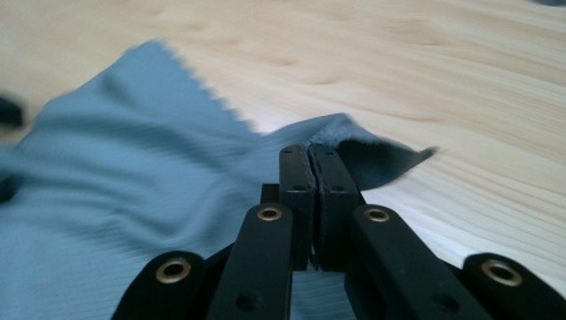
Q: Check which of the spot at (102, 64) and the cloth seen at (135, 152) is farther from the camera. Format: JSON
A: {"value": "spot at (102, 64)"}
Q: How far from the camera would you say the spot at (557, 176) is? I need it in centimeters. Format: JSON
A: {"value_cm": 14.3}
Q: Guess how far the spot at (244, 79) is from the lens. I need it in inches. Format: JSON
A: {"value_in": 7.7}
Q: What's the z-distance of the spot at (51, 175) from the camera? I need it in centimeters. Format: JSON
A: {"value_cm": 17.4}
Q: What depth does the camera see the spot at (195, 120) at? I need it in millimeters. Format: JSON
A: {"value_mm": 183}
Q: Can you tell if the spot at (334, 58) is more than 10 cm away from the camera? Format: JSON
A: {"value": true}
